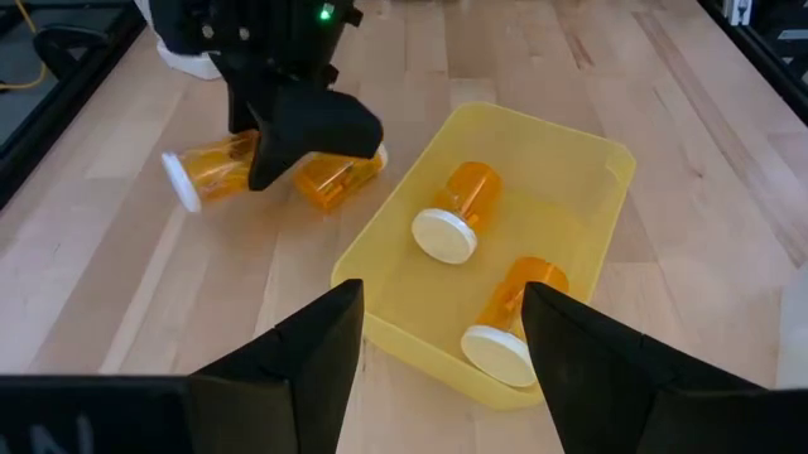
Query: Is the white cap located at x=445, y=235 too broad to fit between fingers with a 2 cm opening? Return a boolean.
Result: True
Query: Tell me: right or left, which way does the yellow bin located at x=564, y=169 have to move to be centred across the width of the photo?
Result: Left.
